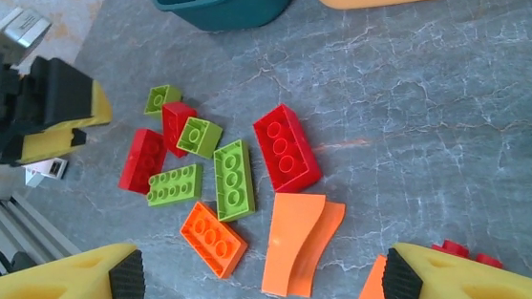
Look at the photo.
Query: Estimate the camera's range to the orange wedge.
A. 14.3 cm
B. 8.8 cm
C. 5.4 cm
D. 23.3 cm
Result: D
Query: How far do the fingertips need to slide left or right to match up with the orange brick?
A. 4.0 cm to the right
B. 4.0 cm to the left
Result: B
Query: Does the end effector need a leftward or rightward shift to align with the orange wedge?
A. right
B. left
Result: A
Query: If we only count the gripper's forward direction, how far is the orange brick from the fingertips?
A. 33.6 cm
B. 8.0 cm
C. 16.3 cm
Result: C
